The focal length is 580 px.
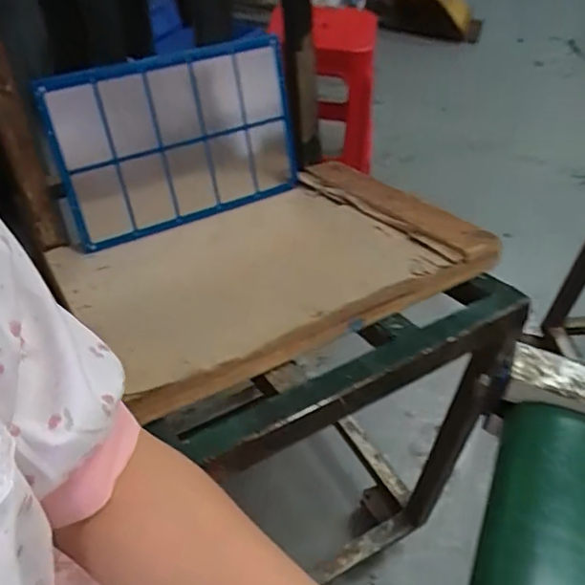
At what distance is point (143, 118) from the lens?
640 mm

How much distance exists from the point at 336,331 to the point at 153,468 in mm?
242

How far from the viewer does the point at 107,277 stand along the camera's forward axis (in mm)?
642

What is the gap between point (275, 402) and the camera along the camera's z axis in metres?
0.489

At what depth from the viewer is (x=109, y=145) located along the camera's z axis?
632 mm

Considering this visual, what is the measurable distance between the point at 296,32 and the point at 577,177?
1.375 meters

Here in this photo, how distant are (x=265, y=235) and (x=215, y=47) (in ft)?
0.717

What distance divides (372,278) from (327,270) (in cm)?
5.1

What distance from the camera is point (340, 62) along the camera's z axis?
49.57 inches

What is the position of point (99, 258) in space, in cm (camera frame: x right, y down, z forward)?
(-22.0, -3.9, 66.5)

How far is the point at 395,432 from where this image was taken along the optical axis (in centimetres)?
112.5

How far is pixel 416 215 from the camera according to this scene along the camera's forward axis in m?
0.645

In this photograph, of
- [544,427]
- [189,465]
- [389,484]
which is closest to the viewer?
[189,465]

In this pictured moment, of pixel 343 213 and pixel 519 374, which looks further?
pixel 343 213

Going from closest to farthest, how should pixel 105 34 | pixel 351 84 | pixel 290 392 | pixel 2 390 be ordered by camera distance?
pixel 2 390 → pixel 290 392 → pixel 105 34 → pixel 351 84

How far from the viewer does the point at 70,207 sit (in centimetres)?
63.9

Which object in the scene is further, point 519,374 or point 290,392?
point 290,392

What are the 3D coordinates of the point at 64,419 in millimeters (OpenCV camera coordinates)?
(-106, 59, 271)

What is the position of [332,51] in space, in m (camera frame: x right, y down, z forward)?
(0.084, -0.509, 1.229)

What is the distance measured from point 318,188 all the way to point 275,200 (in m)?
0.057

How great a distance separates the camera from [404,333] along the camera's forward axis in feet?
1.808

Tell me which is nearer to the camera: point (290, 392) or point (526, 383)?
point (526, 383)

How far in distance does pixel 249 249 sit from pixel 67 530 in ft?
1.302
